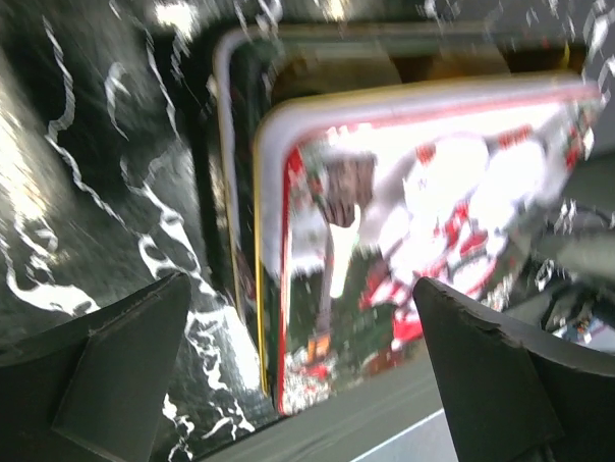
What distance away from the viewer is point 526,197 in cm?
20.0

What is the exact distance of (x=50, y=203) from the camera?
0.164m

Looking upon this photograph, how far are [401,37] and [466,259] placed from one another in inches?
4.61

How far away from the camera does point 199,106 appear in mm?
173

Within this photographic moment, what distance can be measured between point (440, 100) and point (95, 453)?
0.148 meters

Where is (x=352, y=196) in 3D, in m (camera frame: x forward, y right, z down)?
(0.145, 0.016, -0.013)

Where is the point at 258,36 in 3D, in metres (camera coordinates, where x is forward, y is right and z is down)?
(0.169, -0.021, -0.083)

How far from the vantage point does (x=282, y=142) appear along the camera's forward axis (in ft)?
0.414

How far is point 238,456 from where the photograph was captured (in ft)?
1.030

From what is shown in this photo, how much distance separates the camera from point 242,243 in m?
0.179

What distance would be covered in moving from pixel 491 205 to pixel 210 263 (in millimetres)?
146

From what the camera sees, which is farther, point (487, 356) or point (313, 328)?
point (313, 328)

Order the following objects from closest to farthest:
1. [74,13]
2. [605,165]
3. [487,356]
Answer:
1. [487,356]
2. [74,13]
3. [605,165]

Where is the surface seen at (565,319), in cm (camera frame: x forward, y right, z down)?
(47.4, 31.2, 10.7)

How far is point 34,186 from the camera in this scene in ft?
0.519

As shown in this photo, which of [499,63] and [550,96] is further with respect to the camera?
[499,63]

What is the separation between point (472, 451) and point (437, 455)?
1.647ft

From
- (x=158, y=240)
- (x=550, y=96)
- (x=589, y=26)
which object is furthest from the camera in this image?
(x=589, y=26)

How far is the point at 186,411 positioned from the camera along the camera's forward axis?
10.38 inches

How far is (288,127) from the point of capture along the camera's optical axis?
126mm

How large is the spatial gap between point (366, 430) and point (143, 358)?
345 millimetres

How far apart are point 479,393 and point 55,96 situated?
17.1 cm

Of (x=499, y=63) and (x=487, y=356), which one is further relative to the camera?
(x=499, y=63)
